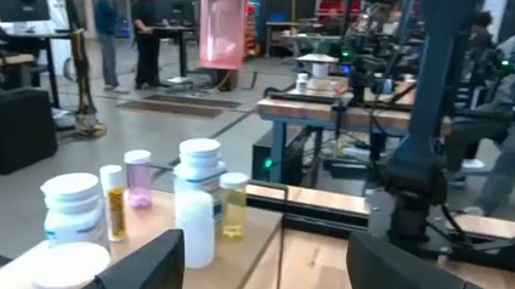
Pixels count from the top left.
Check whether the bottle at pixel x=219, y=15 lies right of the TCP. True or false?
False
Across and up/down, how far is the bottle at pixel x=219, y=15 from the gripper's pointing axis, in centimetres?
2.0 centimetres left / 6.6 centimetres up
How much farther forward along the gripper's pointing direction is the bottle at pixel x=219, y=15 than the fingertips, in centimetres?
10.7 centimetres
